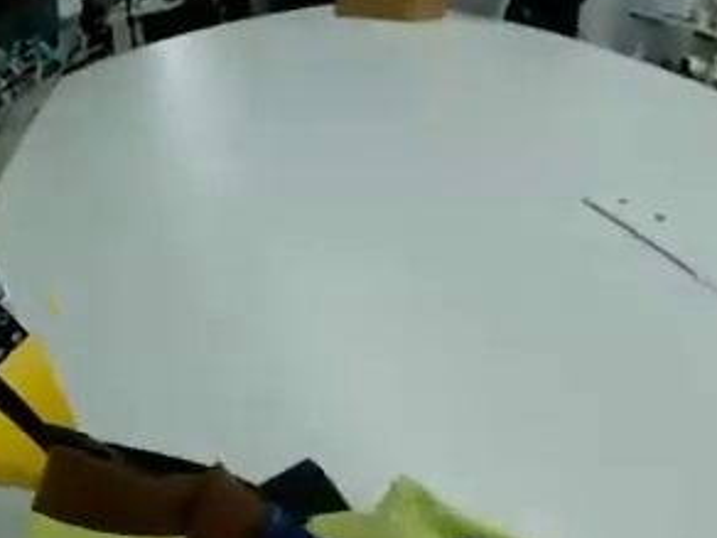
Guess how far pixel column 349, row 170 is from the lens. 48.0 cm
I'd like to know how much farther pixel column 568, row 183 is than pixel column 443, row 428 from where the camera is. 20.2 cm
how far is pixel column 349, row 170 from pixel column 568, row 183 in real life 19.9 cm
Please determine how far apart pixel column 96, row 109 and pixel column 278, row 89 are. 38.8 cm
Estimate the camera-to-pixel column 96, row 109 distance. 86.0 cm
